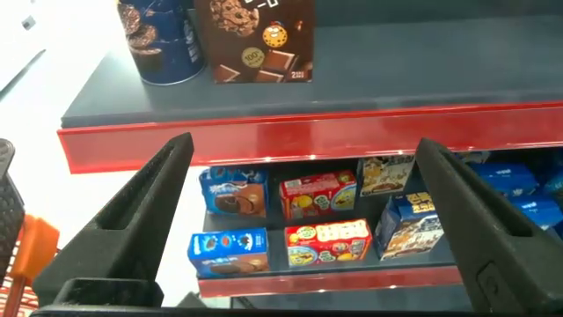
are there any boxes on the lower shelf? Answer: yes, there are
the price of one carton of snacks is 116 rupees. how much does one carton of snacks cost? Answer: one carton of snacks costs 116 rupees.
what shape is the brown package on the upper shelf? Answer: rectangular, like a box
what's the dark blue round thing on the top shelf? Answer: it's a tin or canister with cookies pictured on it.
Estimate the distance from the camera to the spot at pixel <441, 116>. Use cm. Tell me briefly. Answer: The spot at pixel <441, 116> sits about 23.6 centimeters away.
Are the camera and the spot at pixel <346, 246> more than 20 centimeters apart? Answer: yes
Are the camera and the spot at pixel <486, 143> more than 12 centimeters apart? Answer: yes
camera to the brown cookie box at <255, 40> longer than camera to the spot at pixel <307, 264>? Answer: no
